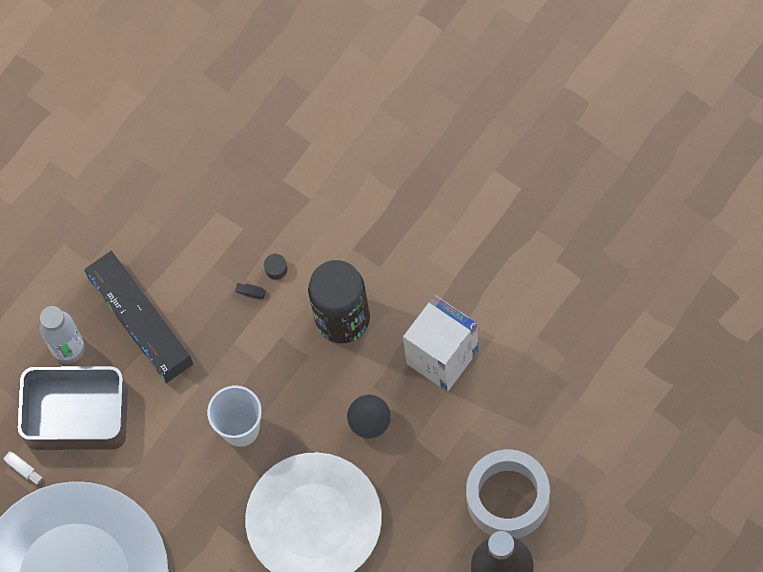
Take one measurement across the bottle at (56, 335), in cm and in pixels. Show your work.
Real size: about 4.3 cm
Edge pixels: (46, 341), (76, 326)
Size in pixels = sqrt((76 - 46)^2 + (341 - 326)^2) = 34 px
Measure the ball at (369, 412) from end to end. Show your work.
Real size: about 5.5 cm
Edge pixels: (369, 395), (369, 438)
Size in pixels = 438 - 395 = 43 px
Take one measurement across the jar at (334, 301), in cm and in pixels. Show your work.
Real size: about 7.0 cm
Edge pixels: (312, 307), (365, 295)
Size in pixels = sqrt((365 - 312)^2 + (307 - 295)^2) = 54 px
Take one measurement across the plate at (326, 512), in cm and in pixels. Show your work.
Real size: about 17.4 cm
Edge pixels: (246, 512), (381, 512)
Size in pixels = 381 - 246 = 135 px
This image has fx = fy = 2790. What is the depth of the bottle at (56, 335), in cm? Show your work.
Distance from the camera = focal length * real size / size in pixels = 2790 * 4.3 / 34 = 352.9 cm
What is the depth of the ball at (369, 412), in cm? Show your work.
Distance from the camera = focal length * real size / size in pixels = 2790 * 5.5 / 43 = 356.9 cm
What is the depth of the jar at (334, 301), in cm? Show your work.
Distance from the camera = focal length * real size / size in pixels = 2790 * 7.0 / 54 = 361.7 cm
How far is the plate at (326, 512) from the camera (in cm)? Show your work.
Distance from the camera = focal length * real size / size in pixels = 2790 * 17.4 / 135 = 359.6 cm
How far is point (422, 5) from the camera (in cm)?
382.7
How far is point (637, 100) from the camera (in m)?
3.765
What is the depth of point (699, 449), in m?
3.605
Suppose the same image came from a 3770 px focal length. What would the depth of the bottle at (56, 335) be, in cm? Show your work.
Distance from the camera = focal length * real size / size in pixels = 3770 * 4.3 / 34 = 476.8 cm
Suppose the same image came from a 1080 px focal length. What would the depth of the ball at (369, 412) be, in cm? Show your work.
Distance from the camera = focal length * real size / size in pixels = 1080 * 5.5 / 43 = 138.1 cm
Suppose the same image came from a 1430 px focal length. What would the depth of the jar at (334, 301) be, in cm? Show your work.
Distance from the camera = focal length * real size / size in pixels = 1430 * 7.0 / 54 = 185.4 cm
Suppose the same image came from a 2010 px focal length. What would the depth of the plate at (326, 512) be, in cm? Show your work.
Distance from the camera = focal length * real size / size in pixels = 2010 * 17.4 / 135 = 259.1 cm
